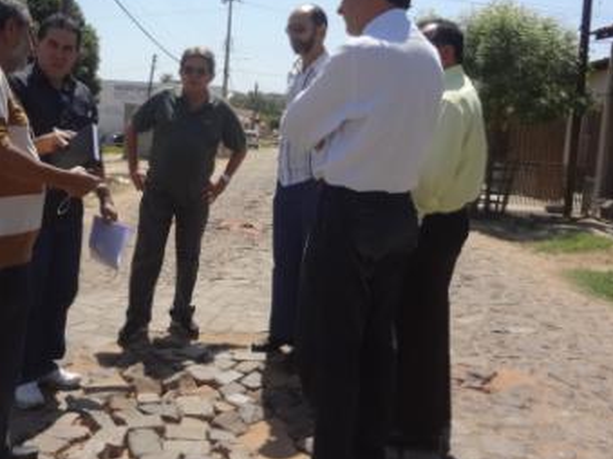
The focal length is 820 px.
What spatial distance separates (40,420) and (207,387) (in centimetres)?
92

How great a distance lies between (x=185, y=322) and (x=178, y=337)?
0.34 ft

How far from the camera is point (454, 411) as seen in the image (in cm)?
432

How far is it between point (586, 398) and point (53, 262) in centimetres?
300

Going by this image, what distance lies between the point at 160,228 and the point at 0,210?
2.15 m

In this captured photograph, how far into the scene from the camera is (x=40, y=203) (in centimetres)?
295

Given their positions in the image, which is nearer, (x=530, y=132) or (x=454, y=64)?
(x=454, y=64)

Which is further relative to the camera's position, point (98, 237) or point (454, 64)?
point (98, 237)

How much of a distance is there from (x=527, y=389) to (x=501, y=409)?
1.39 ft

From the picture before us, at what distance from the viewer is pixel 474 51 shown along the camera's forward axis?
14708mm

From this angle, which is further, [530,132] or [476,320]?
[530,132]

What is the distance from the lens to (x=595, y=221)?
15.3 m

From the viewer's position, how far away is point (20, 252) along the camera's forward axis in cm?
284

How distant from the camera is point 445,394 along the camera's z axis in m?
3.64

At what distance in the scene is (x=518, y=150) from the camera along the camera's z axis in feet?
65.9

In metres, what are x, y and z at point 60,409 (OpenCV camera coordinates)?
(-1.19, 0.87, 3.91)

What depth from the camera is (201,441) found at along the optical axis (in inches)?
142

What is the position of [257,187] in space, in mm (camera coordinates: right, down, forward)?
(-1145, -987, 19199)

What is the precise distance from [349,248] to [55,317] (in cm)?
195

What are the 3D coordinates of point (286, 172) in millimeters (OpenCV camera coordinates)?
(-111, -310, 4508)

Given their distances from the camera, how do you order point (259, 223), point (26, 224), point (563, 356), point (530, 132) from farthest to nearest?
1. point (530, 132)
2. point (259, 223)
3. point (563, 356)
4. point (26, 224)

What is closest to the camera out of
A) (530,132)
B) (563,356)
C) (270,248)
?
(563,356)

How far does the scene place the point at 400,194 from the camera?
282 centimetres
